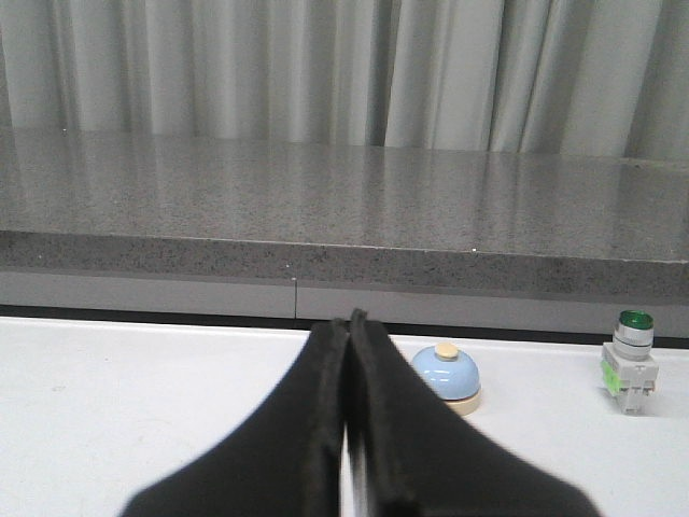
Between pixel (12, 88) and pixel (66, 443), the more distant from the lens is pixel (12, 88).
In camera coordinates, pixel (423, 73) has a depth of 1100 millimeters.
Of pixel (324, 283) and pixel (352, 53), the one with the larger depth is pixel (352, 53).
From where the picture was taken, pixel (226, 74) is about 1081 millimeters away.
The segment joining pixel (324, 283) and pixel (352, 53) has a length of 692 millimeters.
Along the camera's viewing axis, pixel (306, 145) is 1099 millimeters out.
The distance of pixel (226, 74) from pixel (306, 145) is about 215 millimeters.
